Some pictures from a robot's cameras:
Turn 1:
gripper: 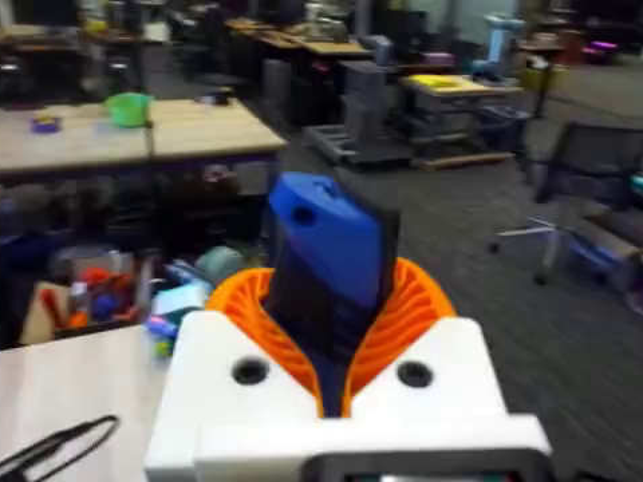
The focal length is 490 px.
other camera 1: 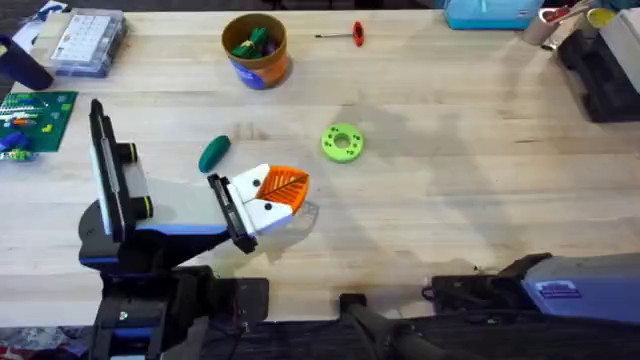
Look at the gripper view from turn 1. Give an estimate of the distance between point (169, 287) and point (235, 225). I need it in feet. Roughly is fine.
Best guess: 4 feet.
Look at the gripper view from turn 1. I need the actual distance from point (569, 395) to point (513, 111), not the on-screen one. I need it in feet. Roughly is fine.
Close to 11 feet.
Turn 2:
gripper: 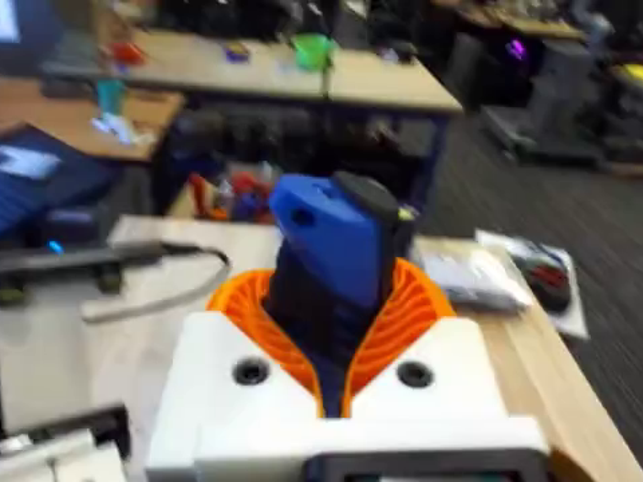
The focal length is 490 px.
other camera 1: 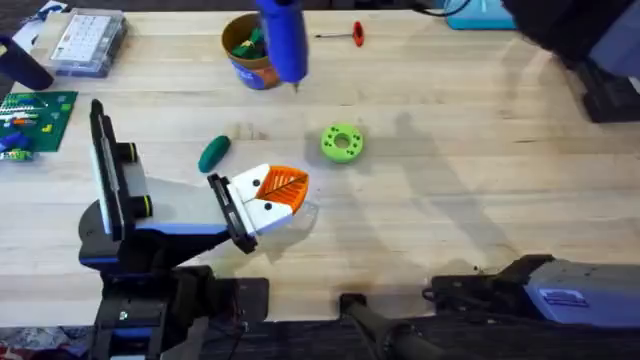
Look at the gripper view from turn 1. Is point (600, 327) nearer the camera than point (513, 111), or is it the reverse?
The closer one is point (600, 327).
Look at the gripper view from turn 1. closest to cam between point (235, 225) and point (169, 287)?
I'd say point (169, 287).
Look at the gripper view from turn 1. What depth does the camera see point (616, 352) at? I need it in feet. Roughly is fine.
Depth: 8 feet.
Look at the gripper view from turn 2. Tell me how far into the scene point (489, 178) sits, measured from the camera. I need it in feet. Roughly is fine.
The depth is 12 feet.
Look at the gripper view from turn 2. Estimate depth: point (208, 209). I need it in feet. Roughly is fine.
Depth: 4 feet.
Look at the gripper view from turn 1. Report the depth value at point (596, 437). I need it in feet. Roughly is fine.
7 feet from the camera.
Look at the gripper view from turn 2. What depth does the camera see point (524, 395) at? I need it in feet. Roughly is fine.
About 2 feet from the camera.
